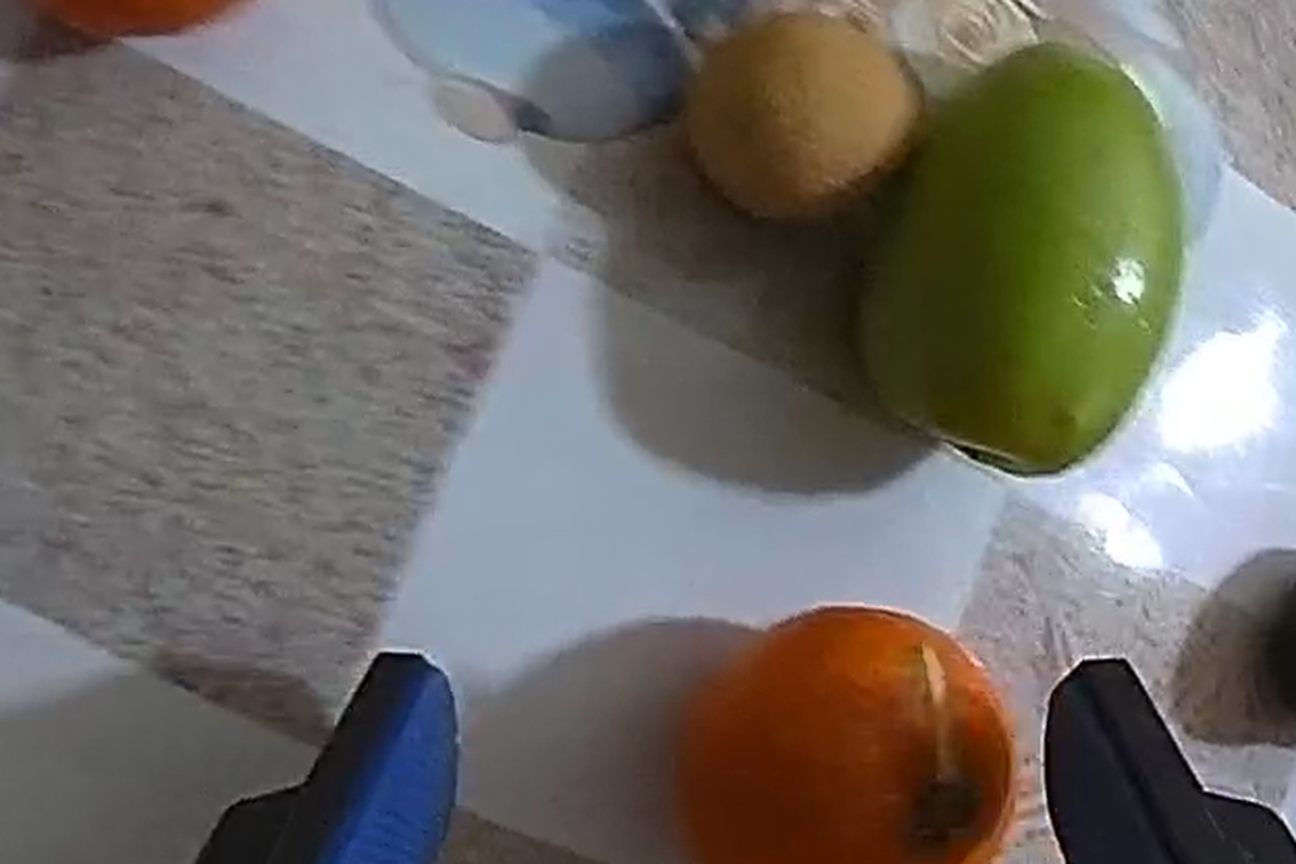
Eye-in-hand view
<question>If you read the photo like a line of English text, does the green fruit near (1022, 273) come after or before the middle?</question>
<answer>after</answer>
<question>Reading the picture like a line of English text, which of the green fruit near (1022, 273) or the small tan fruit near (802, 113) would you reach first?</question>
<answer>the small tan fruit</answer>
<question>In OpenGL-style texture coordinates with v = 0 at the bottom of the image, which has the greater v, the small tan fruit near (802, 113) or the green fruit near (1022, 273)?</question>
<answer>the small tan fruit</answer>
